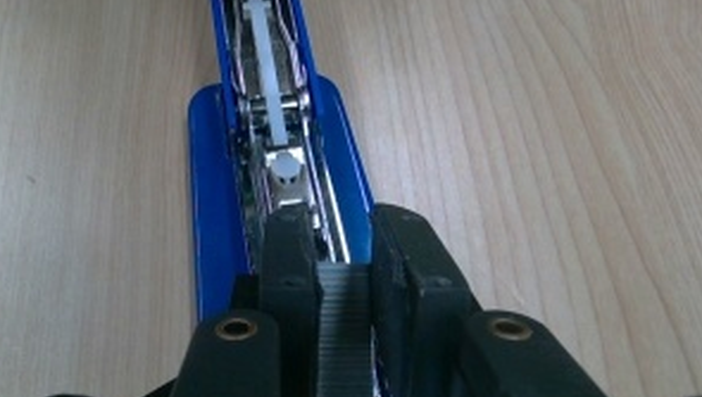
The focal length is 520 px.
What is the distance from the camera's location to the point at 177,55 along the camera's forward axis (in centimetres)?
17.5

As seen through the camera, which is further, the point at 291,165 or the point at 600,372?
the point at 600,372

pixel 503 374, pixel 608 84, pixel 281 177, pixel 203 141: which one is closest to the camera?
pixel 503 374

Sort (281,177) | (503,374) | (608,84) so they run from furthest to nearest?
(608,84) → (281,177) → (503,374)

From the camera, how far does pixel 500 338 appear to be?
70 millimetres

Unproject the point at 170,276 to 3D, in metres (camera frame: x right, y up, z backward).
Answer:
(-0.052, -0.023, -0.144)

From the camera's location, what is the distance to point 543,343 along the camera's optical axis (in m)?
0.07

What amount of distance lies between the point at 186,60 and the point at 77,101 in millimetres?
38

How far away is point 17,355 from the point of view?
0.13 m

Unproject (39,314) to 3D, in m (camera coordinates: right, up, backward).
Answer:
(-0.086, -0.032, -0.134)

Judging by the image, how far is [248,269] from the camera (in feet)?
0.38

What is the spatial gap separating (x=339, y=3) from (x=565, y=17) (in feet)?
0.28

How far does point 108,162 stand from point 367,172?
0.267 ft

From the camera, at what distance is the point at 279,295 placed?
7.5 centimetres

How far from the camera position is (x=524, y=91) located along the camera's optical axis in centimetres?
18.8

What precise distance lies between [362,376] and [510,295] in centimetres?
7.8

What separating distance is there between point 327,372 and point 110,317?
0.08 metres

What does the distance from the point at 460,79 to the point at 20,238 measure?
0.15m

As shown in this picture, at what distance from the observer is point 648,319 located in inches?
6.28

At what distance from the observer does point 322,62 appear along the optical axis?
18.2 centimetres

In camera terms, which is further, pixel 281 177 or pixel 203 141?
pixel 203 141

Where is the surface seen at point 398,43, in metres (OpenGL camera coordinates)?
(0.016, 0.055, -0.189)
